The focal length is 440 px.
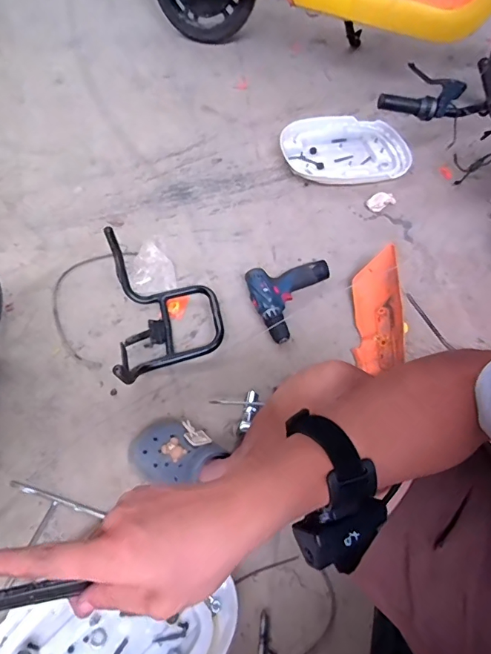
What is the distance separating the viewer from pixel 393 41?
160.2 centimetres

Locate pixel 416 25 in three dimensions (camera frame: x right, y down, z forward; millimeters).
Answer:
(504, -888, 1303)

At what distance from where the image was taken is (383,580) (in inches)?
16.80

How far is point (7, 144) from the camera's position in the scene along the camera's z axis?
48.16 inches

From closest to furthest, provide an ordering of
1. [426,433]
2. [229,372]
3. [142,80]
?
[426,433], [229,372], [142,80]

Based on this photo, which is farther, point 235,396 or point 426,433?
point 235,396

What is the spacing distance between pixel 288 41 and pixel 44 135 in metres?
0.954

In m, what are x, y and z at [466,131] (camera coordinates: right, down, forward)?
(0.696, -0.616, 1.394)

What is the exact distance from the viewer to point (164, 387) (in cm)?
87.1

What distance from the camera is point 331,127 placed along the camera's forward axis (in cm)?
132.1

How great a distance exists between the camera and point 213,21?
154.8cm

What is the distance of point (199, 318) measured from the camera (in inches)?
37.60

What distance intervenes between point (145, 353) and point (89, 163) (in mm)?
633

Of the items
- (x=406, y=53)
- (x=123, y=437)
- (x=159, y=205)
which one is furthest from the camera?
(x=406, y=53)

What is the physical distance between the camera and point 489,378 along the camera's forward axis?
1.032 ft

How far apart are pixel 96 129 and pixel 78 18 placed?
71.0 centimetres

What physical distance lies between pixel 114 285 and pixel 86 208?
0.285 m

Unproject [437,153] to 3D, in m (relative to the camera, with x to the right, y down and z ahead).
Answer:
(0.560, -0.508, 1.291)

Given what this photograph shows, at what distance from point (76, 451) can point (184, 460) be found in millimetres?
218

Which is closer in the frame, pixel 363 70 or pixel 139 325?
pixel 139 325

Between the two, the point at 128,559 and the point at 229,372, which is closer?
the point at 128,559

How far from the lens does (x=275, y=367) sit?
2.990 feet

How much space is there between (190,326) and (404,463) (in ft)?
2.214
